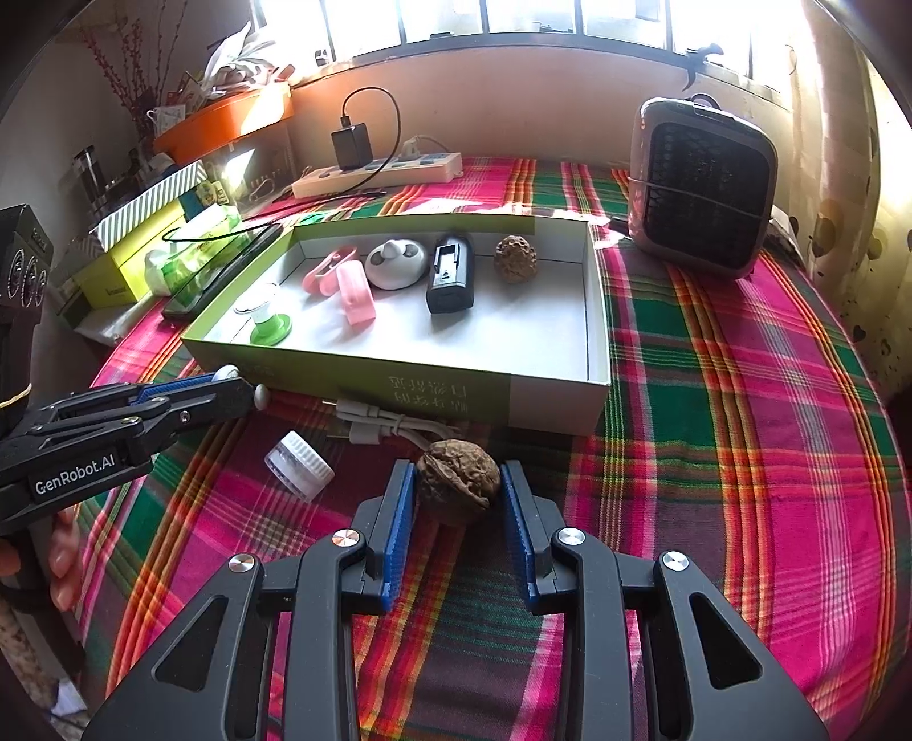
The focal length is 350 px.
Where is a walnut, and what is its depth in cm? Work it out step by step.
Pixel: (457, 477)
Edges: (457, 440), (460, 525)
Apparent span = √((460 - 457)² + (525 - 440)²) = 85 px
Real span ≈ 2.9 cm
Depth = focal length × real span / apparent span = 350 × 2.9 / 85 = 11.9 cm
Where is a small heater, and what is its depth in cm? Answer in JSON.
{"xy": [704, 168], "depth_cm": 16.0}
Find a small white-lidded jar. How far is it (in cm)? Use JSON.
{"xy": [296, 464], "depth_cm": 12.5}
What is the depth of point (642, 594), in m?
0.06
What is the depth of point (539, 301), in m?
0.21
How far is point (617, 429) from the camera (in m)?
0.15
